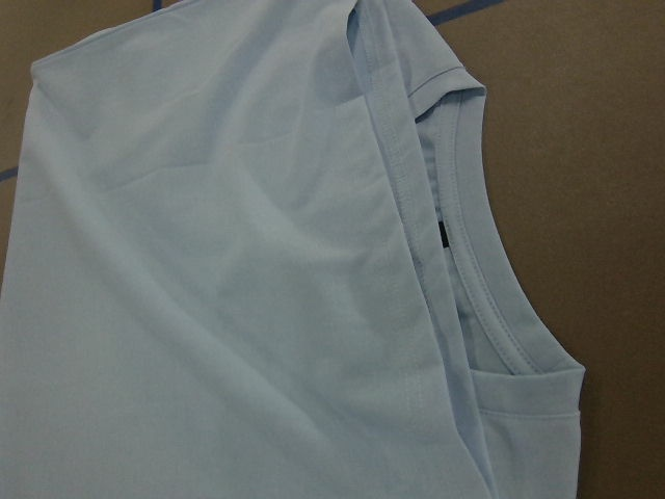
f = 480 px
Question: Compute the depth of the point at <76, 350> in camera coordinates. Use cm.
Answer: 32.2

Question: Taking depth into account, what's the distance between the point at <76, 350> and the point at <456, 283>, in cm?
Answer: 25.3

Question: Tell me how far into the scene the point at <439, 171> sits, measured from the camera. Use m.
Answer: 0.270

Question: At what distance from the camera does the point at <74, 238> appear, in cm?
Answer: 35.9

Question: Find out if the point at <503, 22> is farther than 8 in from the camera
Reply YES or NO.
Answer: YES

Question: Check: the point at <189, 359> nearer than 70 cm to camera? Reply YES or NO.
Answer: YES

